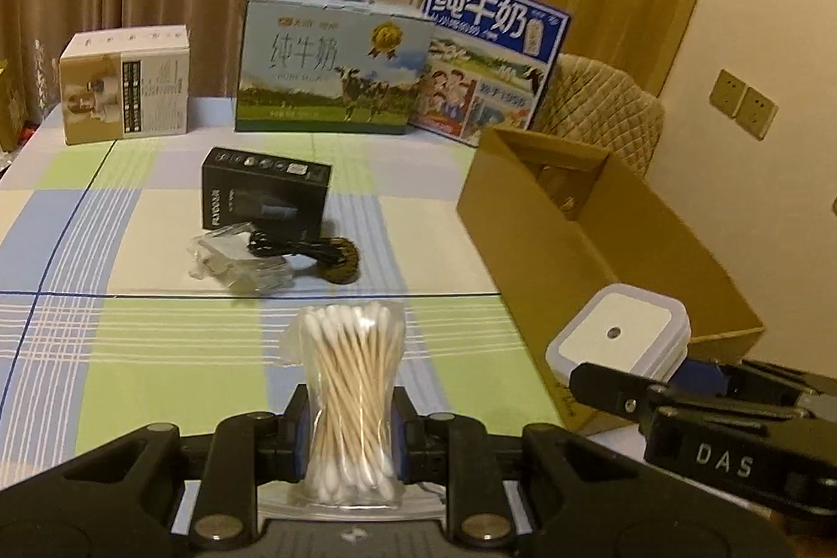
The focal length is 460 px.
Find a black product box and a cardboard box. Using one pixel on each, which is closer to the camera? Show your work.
Black product box: at (274, 193), depth: about 43.6 cm
Cardboard box: at (556, 215), depth: about 37.8 cm
Comparison: 37.8 < 43.6
Closer: cardboard box
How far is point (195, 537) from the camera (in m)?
0.06
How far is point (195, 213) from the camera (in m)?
0.49
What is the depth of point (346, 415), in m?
0.14
